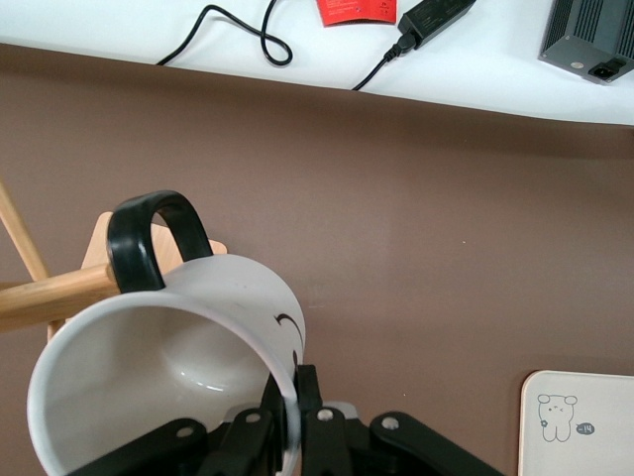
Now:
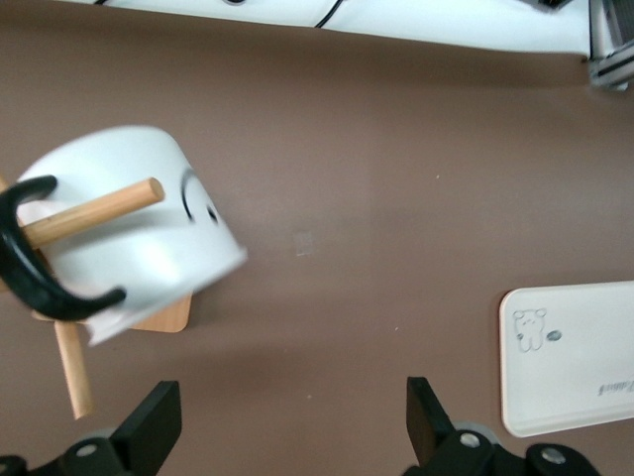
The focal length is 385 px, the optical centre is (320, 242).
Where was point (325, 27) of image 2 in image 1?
[362, 90]
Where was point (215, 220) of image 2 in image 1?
moved
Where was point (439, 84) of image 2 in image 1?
[473, 150]
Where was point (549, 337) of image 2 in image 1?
[579, 430]
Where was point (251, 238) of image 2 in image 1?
hidden
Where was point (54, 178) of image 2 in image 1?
moved
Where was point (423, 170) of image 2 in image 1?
[449, 234]
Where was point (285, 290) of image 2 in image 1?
hidden
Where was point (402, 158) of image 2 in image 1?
[428, 220]
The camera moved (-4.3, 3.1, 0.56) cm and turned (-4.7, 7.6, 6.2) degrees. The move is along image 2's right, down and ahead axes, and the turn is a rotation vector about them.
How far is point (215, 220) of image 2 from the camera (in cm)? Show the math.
Same point in image 1: it moved, so can't triangulate
Estimated depth ≈ 21.0 cm
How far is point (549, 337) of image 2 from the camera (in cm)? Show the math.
Same point in image 1: (579, 430)
Lens distortion: small
Corrected for the turn = (579, 430) rotated by (4.7, -7.6, -6.2) degrees = (519, 357)
Shift in x = 519 - 549 = -30 px
Pixels from centre = 519 - 320 = 199 px
Depth = (focal length · move right - pixels from centre · move ahead) / shift = (385 · (-4.3) - 199 · 0.56) / (-30) = (-1655.5 - 111.44) / (-30) = -1766.94 / (-30) = 58.9 cm
